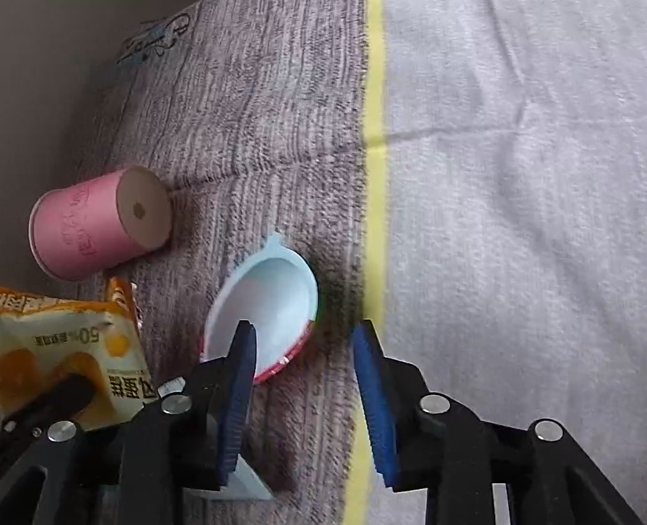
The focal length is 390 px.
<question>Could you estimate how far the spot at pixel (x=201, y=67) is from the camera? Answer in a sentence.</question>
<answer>As far as I can tell, the spot at pixel (x=201, y=67) is 26.7 cm from the camera.</answer>
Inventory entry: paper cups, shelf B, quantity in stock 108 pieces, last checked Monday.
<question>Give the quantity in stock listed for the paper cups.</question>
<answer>108 pieces</answer>
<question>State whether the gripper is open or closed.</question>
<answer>The gripper is open, with a wide gap between its two fingers.</answer>
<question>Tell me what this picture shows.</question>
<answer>A black gripper with blue finger pads is over a grey cloth with a yellow stripe, near a pink paper cup lying on its side, a light blue bowl-like container and an orange and cream snack packet.</answer>
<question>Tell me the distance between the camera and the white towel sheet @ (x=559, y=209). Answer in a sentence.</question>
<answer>In this image, the depth of the white towel sheet @ (x=559, y=209) is roughly 13.7 cm.</answer>
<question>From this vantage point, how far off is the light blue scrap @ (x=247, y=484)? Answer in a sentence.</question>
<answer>In camera coordinates, the light blue scrap @ (x=247, y=484) has a depth of 15.9 cm.</answer>
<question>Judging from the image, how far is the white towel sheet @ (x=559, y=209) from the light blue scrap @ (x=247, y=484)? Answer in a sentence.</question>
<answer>The real-world distance between the white towel sheet @ (x=559, y=209) and the light blue scrap @ (x=247, y=484) is approximately 18.6 cm.</answer>
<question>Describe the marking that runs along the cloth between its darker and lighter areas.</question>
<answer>A plain yellow stripe separates the darker, streaky area from the lighter grey area.</answer>
